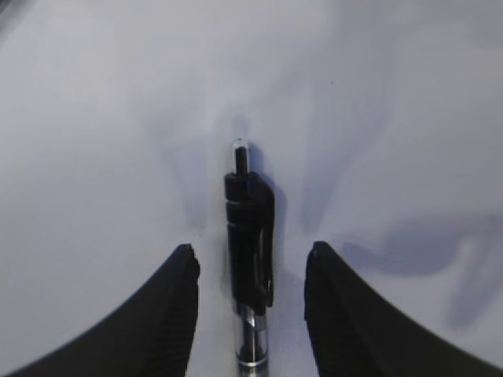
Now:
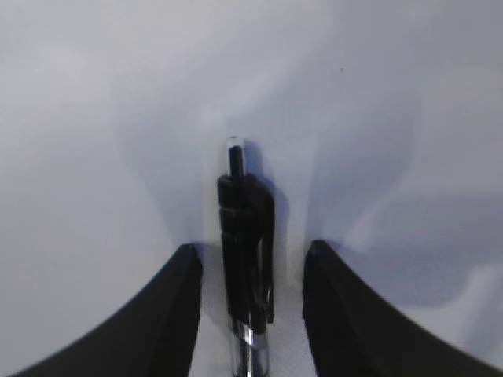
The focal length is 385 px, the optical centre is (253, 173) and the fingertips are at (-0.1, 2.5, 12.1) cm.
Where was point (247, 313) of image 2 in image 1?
[249, 297]
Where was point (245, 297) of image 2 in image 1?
[248, 282]
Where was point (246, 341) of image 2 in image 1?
[248, 321]
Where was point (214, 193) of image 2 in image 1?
[220, 188]
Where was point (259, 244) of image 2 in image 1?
[261, 234]
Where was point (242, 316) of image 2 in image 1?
[245, 299]
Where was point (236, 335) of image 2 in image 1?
[240, 317]
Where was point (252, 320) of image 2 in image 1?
[254, 302]
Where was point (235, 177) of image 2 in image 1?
[240, 175]
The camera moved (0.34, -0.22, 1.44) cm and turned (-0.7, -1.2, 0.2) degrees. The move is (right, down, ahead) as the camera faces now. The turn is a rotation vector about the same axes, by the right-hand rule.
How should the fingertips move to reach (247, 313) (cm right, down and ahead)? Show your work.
In image 1: (249, 297)
Lens distortion: small
Corrected for the turn = (249, 297) rotated by (0.7, 1.2, -0.2) degrees = (257, 292)
Disparity in y = 292 − 313 = -21 px
Pixels from centre = 292 − 173 = 119 px
Depth = (focal length × move down − pixels from centre × move ahead) / disparity = (385 × (-0.22) − 119 × 1.44) / (-21) = (-84.7 − 171.36) / (-21) = -256.06 / (-21) = 12.2 cm
Right of the camera = (x − centre x) × depth / focal length = (247 − 253) × 12.2 / 385 = -0.2 cm
Down from the camera = (y − centre y) × depth / focal length = (313 − 173) × 12.2 / 385 = 4.4 cm
Offset = (right, down, depth) − fingertips = (-0.2, 4.4, 12.2) − (-0.1, 2.5, 12.1) = (-0.1, 1.9, 0.1) cm
Between the fingers? maybe
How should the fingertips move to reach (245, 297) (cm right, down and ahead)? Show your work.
In image 1: (248, 282)
Lens distortion: small
Corrected for the turn = (248, 282) rotated by (0.7, 1.2, -0.2) degrees = (256, 277)
Disparity in y = 277 − 297 = -20 px
Pixels from centre = 277 − 173 = 104 px
Depth = (focal length × move down − pixels from centre × move ahead) / disparity = (385 × (-0.22) − 104 × 1.44) / (-20) = (-84.7 − 149.76) / (-20) = -234.46 / (-20) = 11.7 cm
Right of the camera = (x − centre x) × depth / focal length = (245 − 253) × 11.7 / 385 = -0.2 cm
Down from the camera = (y − centre y) × depth / focal length = (297 − 173) × 11.7 / 385 = 3.8 cm
Offset = (right, down, depth) − fingertips = (-0.2, 3.8, 11.7) − (-0.1, 2.5, 12.1) = (-0.1, 1.3, -0.4) cm
Between the fingers? yes
